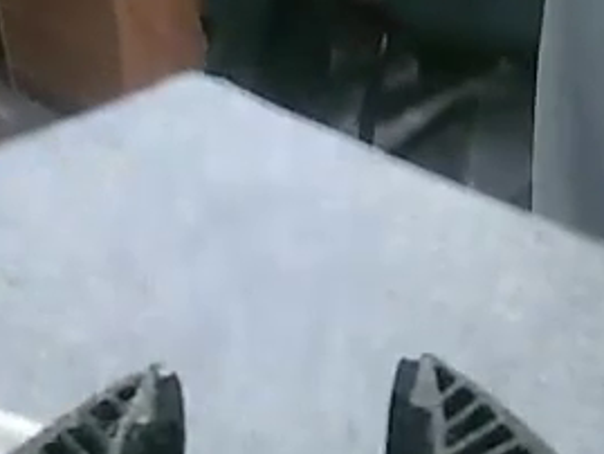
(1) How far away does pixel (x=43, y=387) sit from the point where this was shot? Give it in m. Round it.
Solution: 0.48 metres
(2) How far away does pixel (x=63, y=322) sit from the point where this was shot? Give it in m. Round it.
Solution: 0.52 metres
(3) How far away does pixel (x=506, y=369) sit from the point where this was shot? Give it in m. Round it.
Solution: 0.49 metres
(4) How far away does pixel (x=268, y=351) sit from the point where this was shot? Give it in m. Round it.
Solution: 0.50 metres
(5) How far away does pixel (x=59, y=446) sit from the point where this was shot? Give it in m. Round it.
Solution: 0.11 metres
